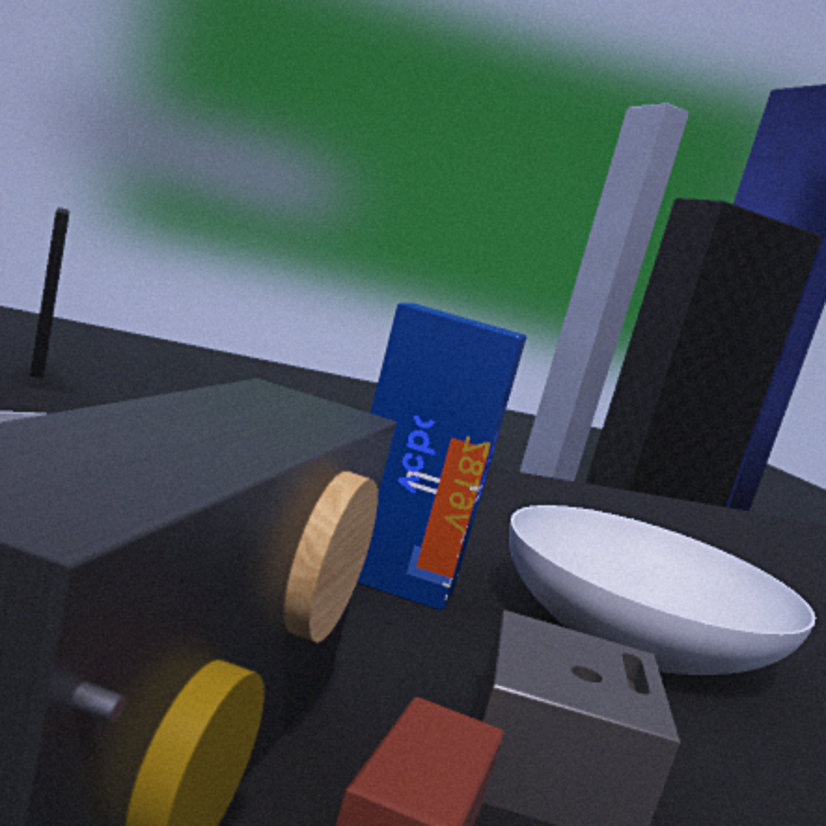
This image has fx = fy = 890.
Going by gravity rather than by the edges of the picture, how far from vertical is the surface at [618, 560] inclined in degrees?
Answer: 45°
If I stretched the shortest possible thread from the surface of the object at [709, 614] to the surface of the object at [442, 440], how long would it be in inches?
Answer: 0.7 in
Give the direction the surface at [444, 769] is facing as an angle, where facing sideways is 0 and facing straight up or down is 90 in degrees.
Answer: 90°
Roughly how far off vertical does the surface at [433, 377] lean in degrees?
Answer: 0°
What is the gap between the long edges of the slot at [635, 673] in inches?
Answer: 0.3 in
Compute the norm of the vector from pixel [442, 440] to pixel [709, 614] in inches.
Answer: 7.3 in
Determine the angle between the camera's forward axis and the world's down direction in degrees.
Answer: 80°
